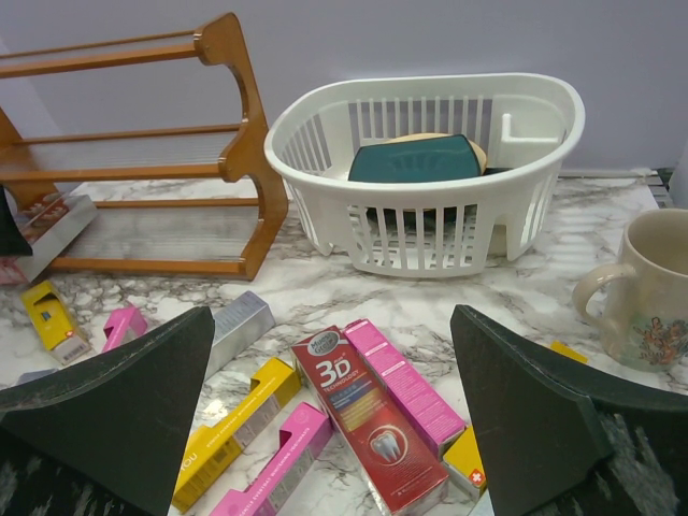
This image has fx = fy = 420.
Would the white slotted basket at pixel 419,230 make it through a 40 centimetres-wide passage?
Yes
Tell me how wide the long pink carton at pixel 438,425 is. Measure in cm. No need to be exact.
3 centimetres
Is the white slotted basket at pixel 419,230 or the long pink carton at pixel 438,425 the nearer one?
The long pink carton
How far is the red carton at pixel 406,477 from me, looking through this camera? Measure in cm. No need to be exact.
33 centimetres
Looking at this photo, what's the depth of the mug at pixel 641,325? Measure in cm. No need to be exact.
37 centimetres
